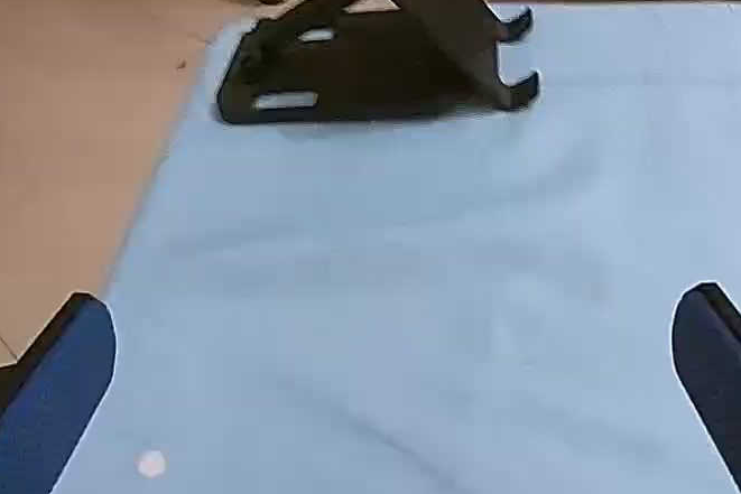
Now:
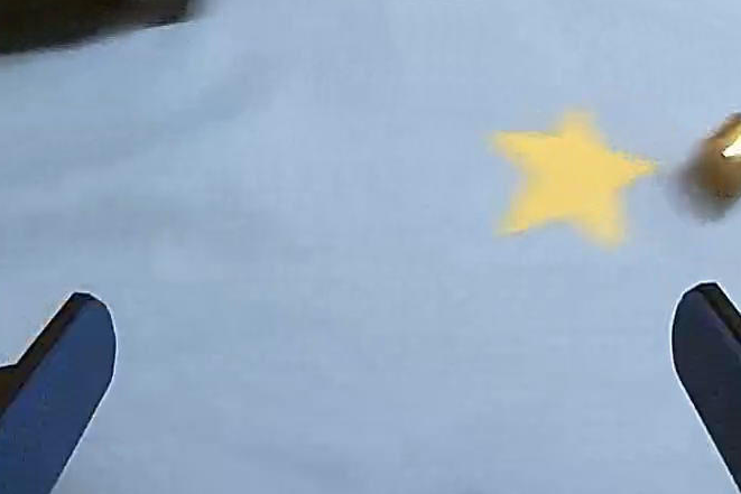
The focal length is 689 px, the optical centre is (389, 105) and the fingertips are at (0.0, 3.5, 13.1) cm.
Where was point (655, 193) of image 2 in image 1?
out of view
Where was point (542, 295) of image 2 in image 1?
out of view
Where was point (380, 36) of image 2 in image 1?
[678, 133]
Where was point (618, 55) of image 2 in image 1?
out of view
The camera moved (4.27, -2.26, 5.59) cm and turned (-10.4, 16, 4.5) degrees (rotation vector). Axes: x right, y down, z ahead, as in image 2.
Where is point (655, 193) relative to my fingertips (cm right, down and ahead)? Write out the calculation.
In image 1: out of view, so can't triangulate
Depth ~ 19.5 cm
Right of the camera ~ 8.0 cm
Down from the camera ~ 2.7 cm
From the fingertips = (right, down, depth) - fingertips = (8.0, 2.7, 19.5) - (0.0, 3.5, 13.1) = (8.0, -0.8, 6.4) cm
Between the fingers? no
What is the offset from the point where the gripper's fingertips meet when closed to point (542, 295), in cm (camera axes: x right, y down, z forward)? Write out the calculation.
In image 1: out of view, so can't triangulate
Depth ~ 17.8 cm
Right of the camera ~ 4.1 cm
Down from the camera ~ 5.1 cm
From the fingertips = (right, down, depth) - fingertips = (4.1, 5.1, 17.8) - (0.0, 3.5, 13.1) = (4.1, 1.6, 4.7) cm
Between the fingers? no
